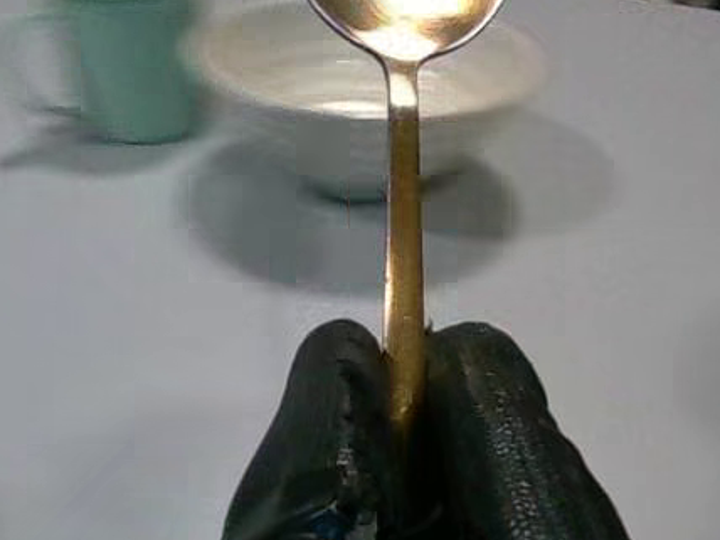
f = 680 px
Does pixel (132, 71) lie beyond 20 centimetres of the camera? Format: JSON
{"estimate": true}
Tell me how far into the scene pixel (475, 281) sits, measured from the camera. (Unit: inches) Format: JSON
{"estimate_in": 11.5}
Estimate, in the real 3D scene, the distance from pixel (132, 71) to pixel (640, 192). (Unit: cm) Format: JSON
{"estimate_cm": 26.4}
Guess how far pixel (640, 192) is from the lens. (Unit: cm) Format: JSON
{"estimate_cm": 35.4}
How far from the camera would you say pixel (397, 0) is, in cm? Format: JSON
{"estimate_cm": 14.0}
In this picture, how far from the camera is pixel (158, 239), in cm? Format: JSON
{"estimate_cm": 31.0}
